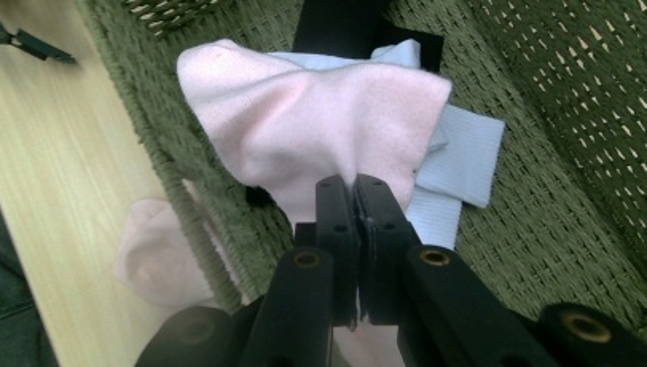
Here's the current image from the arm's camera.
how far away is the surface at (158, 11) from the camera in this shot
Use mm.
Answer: ~266 mm
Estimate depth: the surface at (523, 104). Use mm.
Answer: ~273 mm
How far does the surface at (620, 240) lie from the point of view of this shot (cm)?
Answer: ~26.0 cm
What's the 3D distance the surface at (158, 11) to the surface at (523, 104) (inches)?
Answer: ~11.6 in
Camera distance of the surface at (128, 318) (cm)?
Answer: ~27.7 cm
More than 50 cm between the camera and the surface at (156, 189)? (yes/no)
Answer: no
